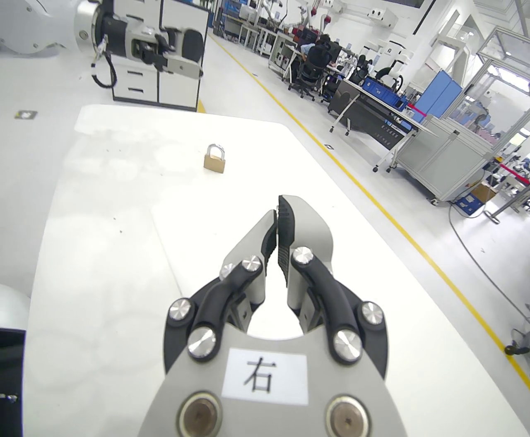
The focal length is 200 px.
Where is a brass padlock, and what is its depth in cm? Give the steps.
Position in the image: (214, 163)
Opposite edges: (204, 156), (224, 159)
Size in the image = √((224 - 204)² + (159 - 156)²) = 20 px
Real size ≈ 4.4 cm
Distance = focal length × real size / size in the image = 200 × 4.4 / 20 = 44.0 cm
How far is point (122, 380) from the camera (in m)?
0.177
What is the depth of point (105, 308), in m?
0.216
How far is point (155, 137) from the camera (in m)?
0.471
